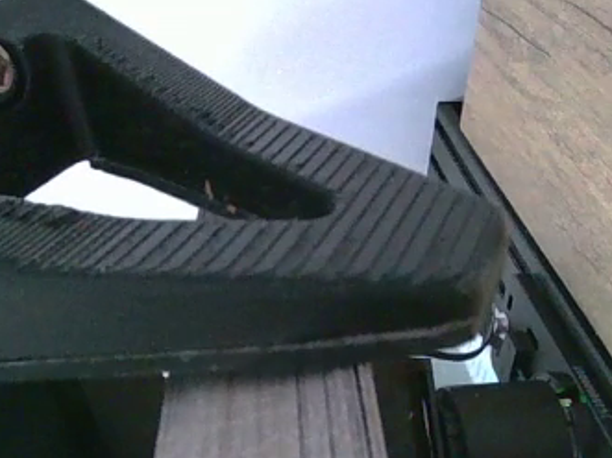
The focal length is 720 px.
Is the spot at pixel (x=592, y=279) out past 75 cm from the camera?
no

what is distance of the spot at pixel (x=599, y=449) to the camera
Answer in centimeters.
around 31.1 cm

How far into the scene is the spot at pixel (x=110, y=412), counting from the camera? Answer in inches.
around 5.1 in

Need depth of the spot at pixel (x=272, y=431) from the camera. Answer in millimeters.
around 66 mm

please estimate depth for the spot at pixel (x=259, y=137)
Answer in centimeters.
around 8.1 cm

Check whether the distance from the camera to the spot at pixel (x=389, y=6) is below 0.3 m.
no

